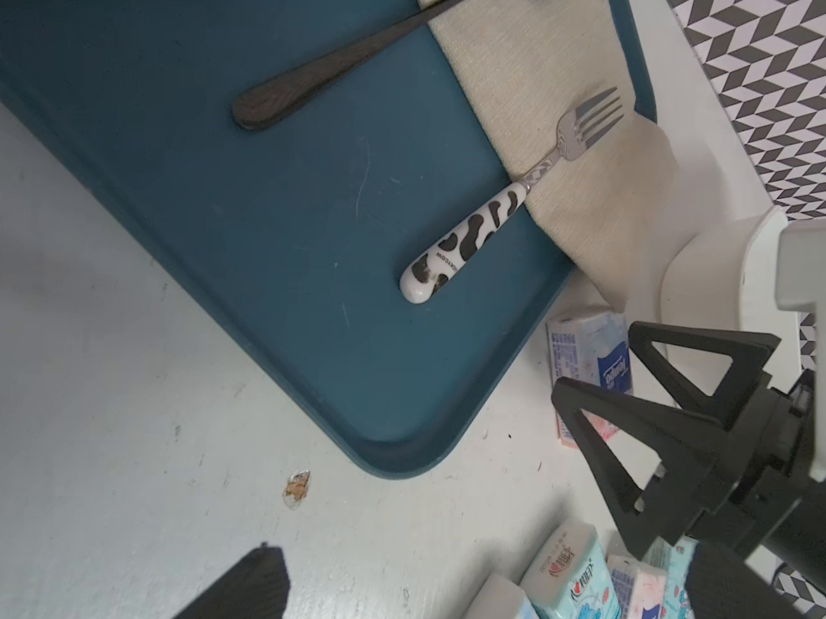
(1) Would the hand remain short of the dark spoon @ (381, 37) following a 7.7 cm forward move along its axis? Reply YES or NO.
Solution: YES.
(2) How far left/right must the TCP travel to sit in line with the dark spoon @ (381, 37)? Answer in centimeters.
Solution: Looks like 3.1 cm to the left.
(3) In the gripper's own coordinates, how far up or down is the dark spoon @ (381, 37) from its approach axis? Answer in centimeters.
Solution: It's 10.1 cm up.
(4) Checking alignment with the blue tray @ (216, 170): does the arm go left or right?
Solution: I'd say left.
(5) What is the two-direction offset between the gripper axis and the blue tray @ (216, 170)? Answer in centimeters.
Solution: You'd move 7.9 cm to the left and 6.2 cm up.
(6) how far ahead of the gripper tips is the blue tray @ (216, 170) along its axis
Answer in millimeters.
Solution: The blue tray @ (216, 170): 81 mm.
